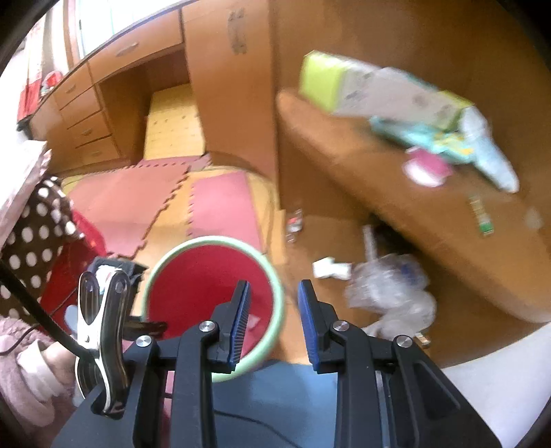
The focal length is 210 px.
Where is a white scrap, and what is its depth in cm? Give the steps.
Pixel: (330, 267)
Opposite edges: (312, 266), (351, 269)
Size in the image = sqrt((351 - 312)**2 + (269 - 266)**2) = 39 px
True size ~ 8.9 cm
Depth = focal length * true size / size in the image = 210 * 8.9 / 39 = 47.9 cm
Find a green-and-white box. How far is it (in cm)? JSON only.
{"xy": [378, 89], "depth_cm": 12.5}
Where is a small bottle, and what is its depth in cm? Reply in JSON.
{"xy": [294, 221], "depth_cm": 55.7}
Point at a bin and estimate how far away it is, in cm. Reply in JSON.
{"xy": [164, 268], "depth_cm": 35.8}
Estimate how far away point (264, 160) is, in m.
0.718
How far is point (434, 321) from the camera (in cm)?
34.8
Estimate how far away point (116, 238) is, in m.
0.709
